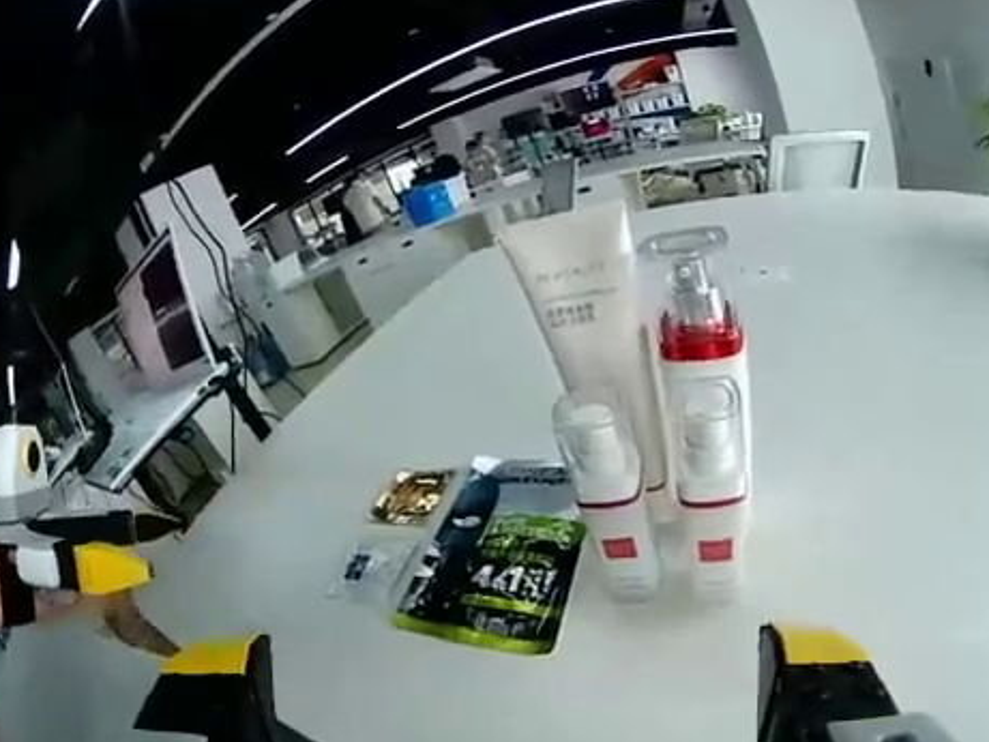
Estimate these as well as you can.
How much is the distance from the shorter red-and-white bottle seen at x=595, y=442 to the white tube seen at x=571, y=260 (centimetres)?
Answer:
around 8.1cm
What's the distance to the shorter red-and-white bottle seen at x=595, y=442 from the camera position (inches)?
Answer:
around 6.6in
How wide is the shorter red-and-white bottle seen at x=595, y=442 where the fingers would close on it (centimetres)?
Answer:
around 2.9cm
